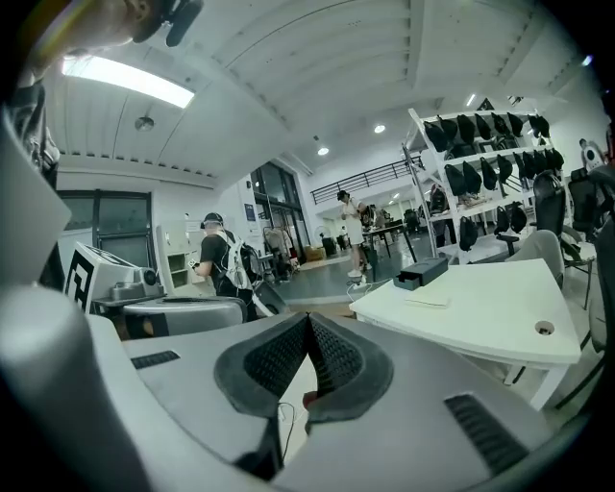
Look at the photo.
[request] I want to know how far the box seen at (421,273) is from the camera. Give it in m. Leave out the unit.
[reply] 0.6
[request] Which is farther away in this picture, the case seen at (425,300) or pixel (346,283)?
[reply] pixel (346,283)
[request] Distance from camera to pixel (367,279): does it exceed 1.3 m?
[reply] yes
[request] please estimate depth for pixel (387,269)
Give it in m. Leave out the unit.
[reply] 2.4
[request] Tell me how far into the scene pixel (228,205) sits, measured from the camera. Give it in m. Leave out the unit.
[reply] 2.9
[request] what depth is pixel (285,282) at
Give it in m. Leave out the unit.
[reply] 3.5
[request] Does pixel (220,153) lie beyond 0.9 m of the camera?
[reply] yes
